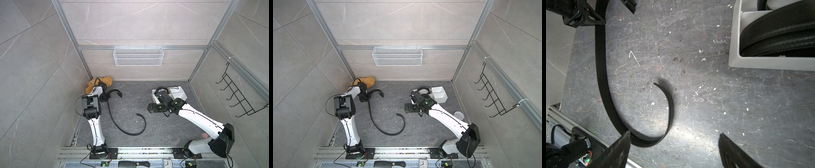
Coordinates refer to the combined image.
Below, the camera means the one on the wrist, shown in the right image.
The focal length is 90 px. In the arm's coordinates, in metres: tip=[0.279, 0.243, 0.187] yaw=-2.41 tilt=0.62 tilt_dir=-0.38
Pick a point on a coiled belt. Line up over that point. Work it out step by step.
Coiled belt: pixel (778, 28)
Going straight down, the gripper lands at: (696, 109)
Gap right in the picture ~ 0.122 m
Gap up in the picture ~ 0.122 m
Picture right, in the arm's axes = (cos(yaw), sin(yaw)) = (cos(-2.41), sin(-2.41)) = (-0.744, -0.668)
Picture up, in the arm's axes = (-sin(yaw), cos(yaw)) = (0.668, -0.744)
Move = gap right * picture right + gap up * picture up = 0.122 * (-0.744, -0.668) + 0.122 * (0.668, -0.744) = (-0.009, -0.172) m
New position = tip + move = (0.279, 0.243) + (-0.009, -0.172) = (0.270, 0.071) m
Length of the move = sqrt((-0.009)**2 + (-0.172)**2) = 0.172 m
Lined up to begin with (within 0.02 m)? 0.172 >= 0.02, so no
